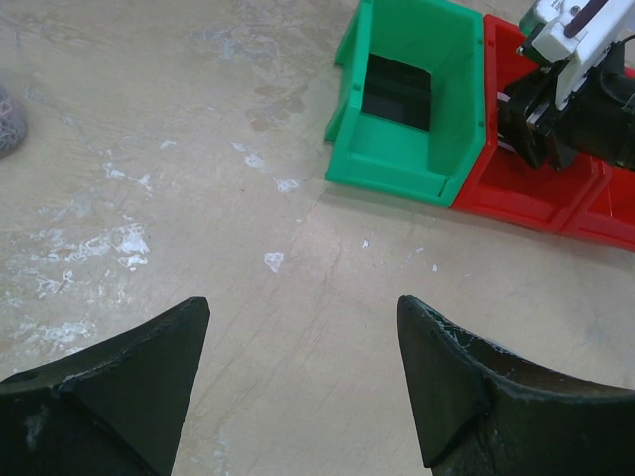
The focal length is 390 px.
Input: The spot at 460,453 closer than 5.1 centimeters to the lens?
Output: no
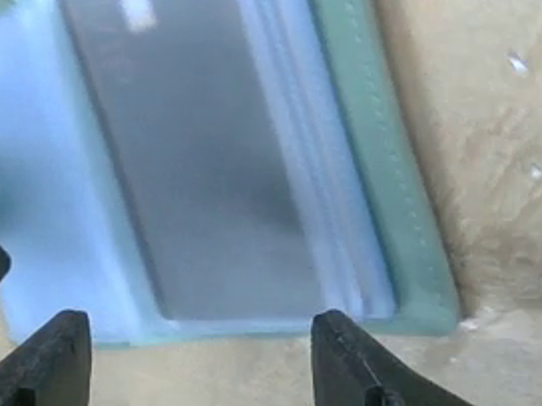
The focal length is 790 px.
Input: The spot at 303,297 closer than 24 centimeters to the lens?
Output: yes
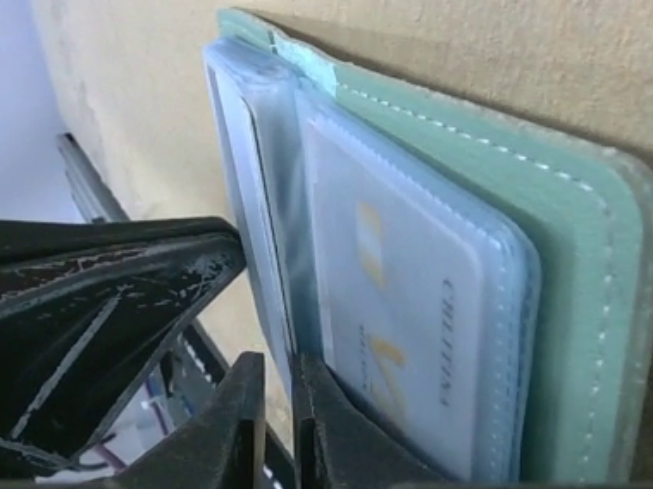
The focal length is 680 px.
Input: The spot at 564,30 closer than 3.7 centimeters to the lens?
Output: no
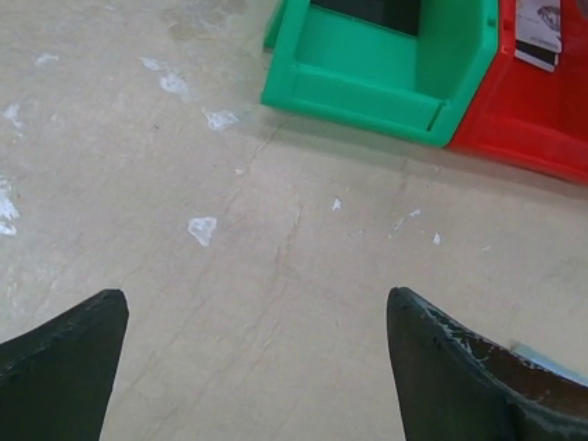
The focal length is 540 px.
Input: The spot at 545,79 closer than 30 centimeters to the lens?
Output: no
